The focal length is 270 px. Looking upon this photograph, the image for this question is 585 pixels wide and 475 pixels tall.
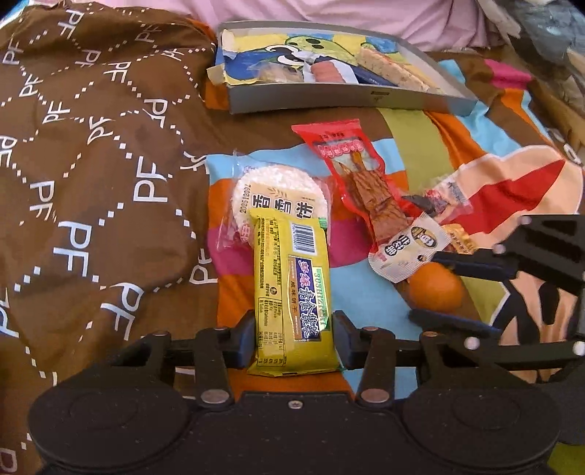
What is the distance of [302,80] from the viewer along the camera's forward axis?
255mm

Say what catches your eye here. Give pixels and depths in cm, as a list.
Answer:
- yellow biscuit packet (293,289): 15.3 cm
- small white sachet (406,252): 20.4 cm
- brown PF-print cloth (91,183): 14.0 cm
- grey tray (329,99): 25.4 cm
- round rice cracker (278,190): 19.5 cm
- red jerky packet (358,172): 22.7 cm

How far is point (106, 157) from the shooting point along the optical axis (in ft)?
0.483

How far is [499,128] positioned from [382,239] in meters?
0.302

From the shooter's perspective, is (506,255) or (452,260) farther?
(452,260)

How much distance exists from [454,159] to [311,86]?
0.185 m

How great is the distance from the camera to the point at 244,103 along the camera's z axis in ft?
0.782

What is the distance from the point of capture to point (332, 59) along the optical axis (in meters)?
0.314

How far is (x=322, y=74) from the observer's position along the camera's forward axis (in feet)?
0.902

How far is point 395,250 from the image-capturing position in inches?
8.12

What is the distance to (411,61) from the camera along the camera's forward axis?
379 mm

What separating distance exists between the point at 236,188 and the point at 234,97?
0.366ft

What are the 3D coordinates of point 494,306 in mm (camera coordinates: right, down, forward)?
(163, 44, 178)

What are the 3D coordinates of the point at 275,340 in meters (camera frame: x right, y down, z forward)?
(-0.010, 0.045, 0.133)

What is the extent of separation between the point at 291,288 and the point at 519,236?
0.142 meters

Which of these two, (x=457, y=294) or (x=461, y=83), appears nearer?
(x=457, y=294)

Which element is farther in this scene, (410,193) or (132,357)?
(410,193)

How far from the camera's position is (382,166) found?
0.244 m
